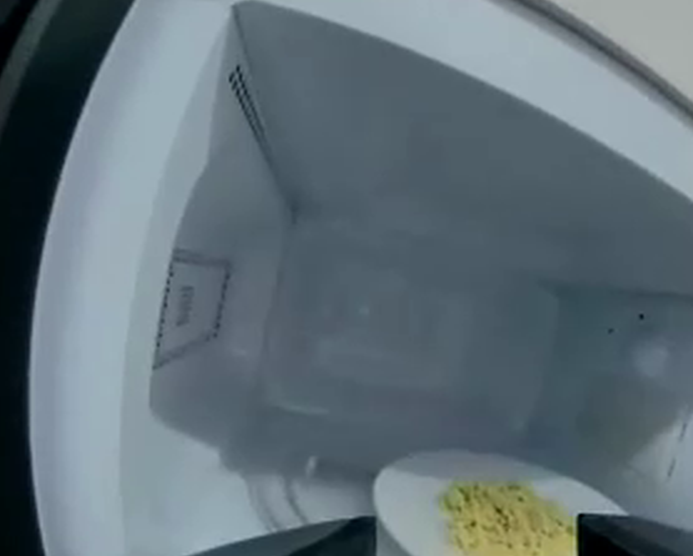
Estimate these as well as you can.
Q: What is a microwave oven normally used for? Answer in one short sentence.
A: It is used for heating or cooking food.
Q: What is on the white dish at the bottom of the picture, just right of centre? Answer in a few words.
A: Crumbly yellow food
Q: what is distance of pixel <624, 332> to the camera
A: ~9.7 in
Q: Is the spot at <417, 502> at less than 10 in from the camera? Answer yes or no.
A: Yes
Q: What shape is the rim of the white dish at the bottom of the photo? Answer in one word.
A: Round
